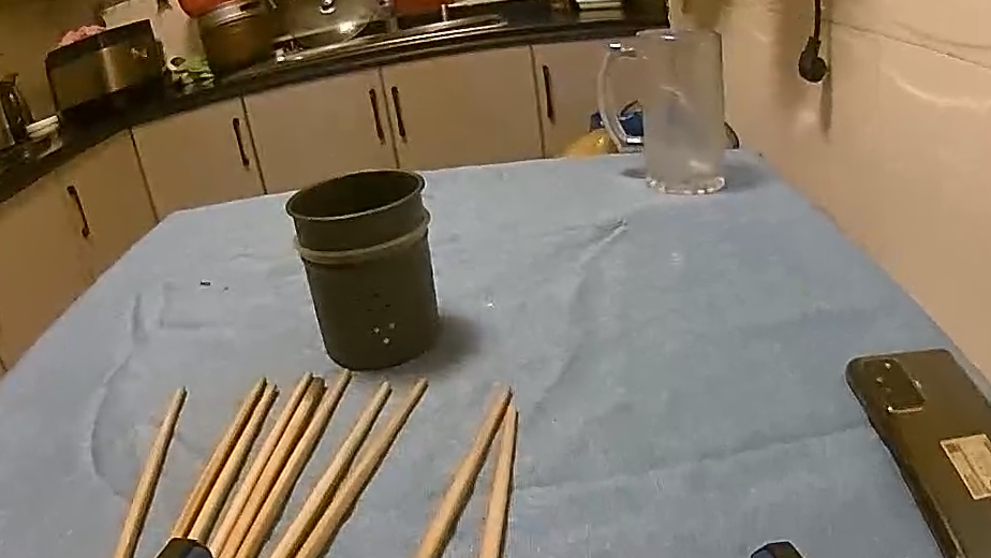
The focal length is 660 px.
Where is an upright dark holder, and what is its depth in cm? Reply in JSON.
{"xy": [370, 280], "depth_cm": 36.4}
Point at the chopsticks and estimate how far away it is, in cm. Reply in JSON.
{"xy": [294, 532], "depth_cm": 27.8}
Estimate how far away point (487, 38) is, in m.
1.45
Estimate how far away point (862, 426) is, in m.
0.29
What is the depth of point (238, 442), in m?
0.34
